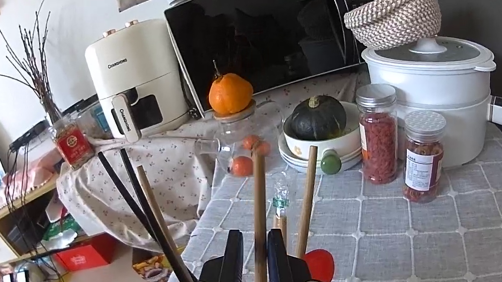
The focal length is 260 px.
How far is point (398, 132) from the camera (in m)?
0.346
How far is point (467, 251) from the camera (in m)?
0.229
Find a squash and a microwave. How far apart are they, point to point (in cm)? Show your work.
Squash: pixel (319, 117), depth ~ 41.7 cm
Microwave: pixel (272, 27), depth ~ 47.7 cm
Gap across the image ~ 21.7 cm
Depth gap = 47.7 - 41.7 = 6.0 cm
Straight-line distance = sqrt(gap across the image**2 + depth gap**2) = sqrt(21.7**2 + 6.0**2) = 22.5 cm
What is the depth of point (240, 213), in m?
0.427
